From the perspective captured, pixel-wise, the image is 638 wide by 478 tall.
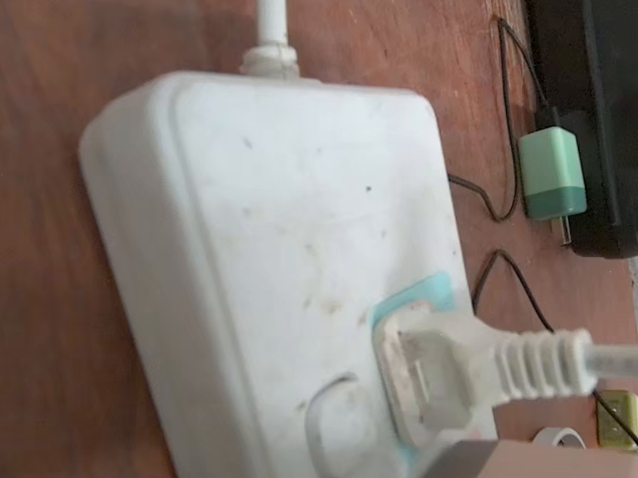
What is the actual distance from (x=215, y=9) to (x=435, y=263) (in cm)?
7.4

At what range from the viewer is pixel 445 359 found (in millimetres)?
97

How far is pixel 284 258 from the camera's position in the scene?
3.43 inches

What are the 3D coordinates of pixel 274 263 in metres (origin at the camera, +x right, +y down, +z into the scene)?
(-0.007, 0.004, 0.086)

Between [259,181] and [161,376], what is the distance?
0.04 m

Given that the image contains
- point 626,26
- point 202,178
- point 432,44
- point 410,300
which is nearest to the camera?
point 202,178

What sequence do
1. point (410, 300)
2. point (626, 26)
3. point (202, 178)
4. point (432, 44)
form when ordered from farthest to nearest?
point (626, 26), point (432, 44), point (410, 300), point (202, 178)

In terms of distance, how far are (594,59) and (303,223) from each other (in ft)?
0.82

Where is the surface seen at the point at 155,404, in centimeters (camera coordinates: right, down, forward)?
(-3.0, 3.0, 9.8)

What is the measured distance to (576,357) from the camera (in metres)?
0.08

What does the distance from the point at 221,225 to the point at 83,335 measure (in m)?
0.03

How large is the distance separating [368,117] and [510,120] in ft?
0.54

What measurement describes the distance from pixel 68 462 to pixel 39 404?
0.41 inches

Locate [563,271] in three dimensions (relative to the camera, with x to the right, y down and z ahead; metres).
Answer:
(0.159, 0.019, 0.285)

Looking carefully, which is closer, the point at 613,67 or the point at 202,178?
the point at 202,178

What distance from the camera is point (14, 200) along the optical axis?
0.287 ft

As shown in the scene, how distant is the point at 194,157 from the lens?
0.08m

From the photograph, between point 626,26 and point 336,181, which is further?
point 626,26

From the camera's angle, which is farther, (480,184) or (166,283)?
(480,184)

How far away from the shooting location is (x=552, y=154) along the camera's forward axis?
0.24 meters

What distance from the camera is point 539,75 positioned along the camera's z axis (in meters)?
0.28

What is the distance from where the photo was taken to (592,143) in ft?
0.85

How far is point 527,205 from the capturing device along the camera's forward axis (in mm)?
248
